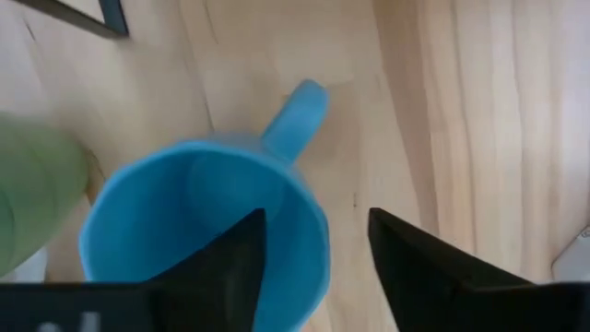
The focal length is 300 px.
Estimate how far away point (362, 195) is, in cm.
21.0
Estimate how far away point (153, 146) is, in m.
0.19
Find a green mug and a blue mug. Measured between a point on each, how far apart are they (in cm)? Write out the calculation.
Green mug: at (43, 167), depth ~ 15.3 cm
Blue mug: at (172, 199), depth ~ 17.1 cm
Offset in the image plane ~ 6.3 cm
Depth offset = 17.1 - 15.3 = 1.8 cm
Total distance = sqrt(offset in the image plane**2 + depth offset**2) = sqrt(6.3**2 + 1.8**2) = 6.6 cm
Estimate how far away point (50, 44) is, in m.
0.17
